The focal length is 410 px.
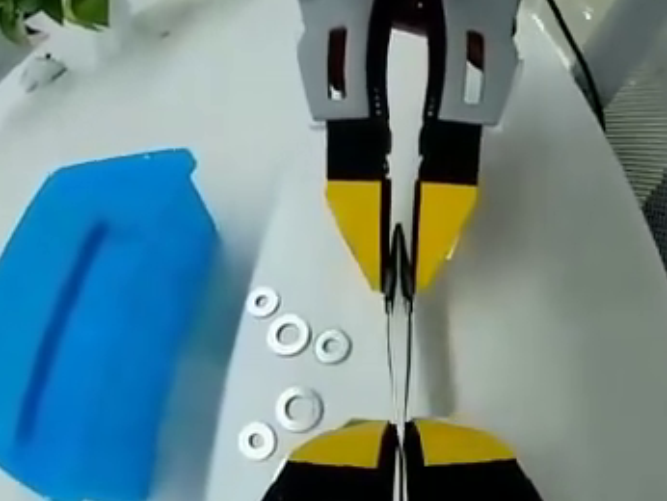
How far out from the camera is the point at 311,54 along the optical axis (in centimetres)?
13.3

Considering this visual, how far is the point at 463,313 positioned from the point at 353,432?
3.30 inches

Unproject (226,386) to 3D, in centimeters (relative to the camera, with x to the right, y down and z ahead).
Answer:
(-4.8, 5.9, 16.8)

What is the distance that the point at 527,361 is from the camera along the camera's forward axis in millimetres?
148

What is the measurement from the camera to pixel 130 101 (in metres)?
0.370

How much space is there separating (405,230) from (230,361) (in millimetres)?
106

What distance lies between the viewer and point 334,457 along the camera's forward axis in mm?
89

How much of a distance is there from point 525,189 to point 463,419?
0.423ft

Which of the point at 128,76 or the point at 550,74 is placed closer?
the point at 550,74

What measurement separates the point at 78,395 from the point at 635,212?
31.4 cm

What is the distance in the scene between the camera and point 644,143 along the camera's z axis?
0.237m

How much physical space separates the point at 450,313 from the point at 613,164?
0.147m

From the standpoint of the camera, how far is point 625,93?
0.785ft

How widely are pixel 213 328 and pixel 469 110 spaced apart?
14.7 cm

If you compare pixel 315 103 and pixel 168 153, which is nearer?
pixel 315 103

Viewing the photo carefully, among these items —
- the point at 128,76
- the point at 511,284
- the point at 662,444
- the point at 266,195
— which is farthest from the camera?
the point at 128,76

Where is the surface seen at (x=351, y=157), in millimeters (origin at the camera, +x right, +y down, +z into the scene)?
(6, -33, 143)

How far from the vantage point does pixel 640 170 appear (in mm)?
247

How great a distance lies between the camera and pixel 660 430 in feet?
0.371

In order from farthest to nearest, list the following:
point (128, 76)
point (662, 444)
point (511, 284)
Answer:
1. point (128, 76)
2. point (511, 284)
3. point (662, 444)

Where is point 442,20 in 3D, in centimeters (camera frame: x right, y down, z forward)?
(3.5, -7.9, 12.0)

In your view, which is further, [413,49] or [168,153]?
[413,49]

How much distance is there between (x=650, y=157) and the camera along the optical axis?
234mm
